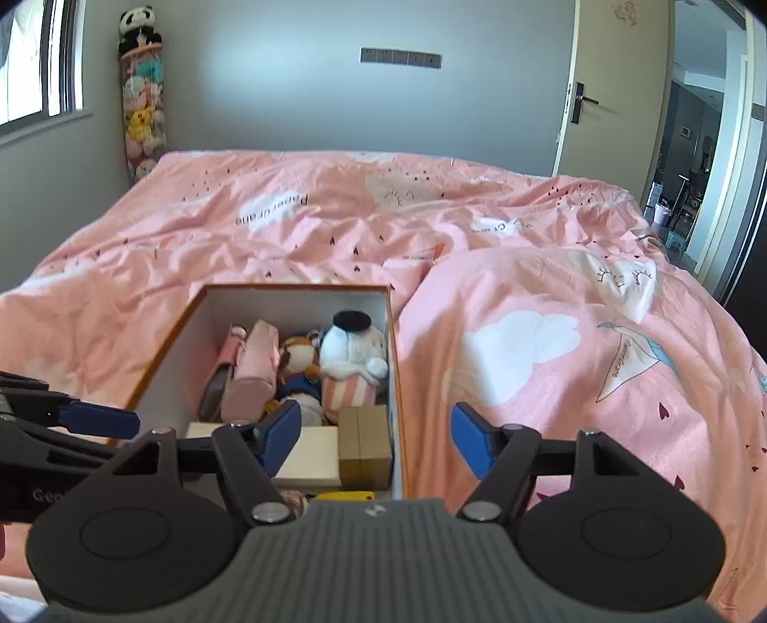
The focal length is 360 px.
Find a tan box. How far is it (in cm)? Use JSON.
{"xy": [366, 457], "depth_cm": 27.4}
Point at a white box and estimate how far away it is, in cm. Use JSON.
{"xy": [166, 397], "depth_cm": 28.7}
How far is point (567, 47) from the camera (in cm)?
134.7
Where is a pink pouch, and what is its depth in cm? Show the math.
Position in the image: (251, 388)
Opposite edges: (235, 368), (276, 385)
Apparent span = √((276 - 235)² + (385 - 368)²) = 44 px
True span ≈ 4.1 cm
Depth = focal length · true span / apparent span = 360 · 4.1 / 44 = 33.5 cm
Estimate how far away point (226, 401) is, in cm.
31.9
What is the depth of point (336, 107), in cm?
170.3
